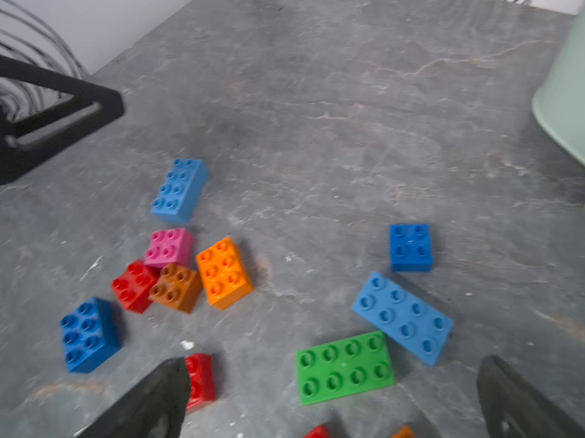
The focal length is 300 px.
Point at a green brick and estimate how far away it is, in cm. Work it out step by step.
Location: (344, 366)
Endpoints: (297, 378), (389, 356)
Size in pixels = sqrt((389 - 297)^2 + (378 - 356)^2) = 95 px
True size: about 6.4 cm
Depth = focal length * true size / size in pixels = 300 * 6.4 / 95 = 20.2 cm
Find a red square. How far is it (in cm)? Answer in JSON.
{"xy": [203, 391], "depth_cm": 21.9}
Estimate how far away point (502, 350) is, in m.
0.209
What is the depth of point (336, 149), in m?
0.324
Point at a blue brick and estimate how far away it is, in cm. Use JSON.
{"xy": [389, 307], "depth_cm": 21.7}
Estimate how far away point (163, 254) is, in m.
0.274
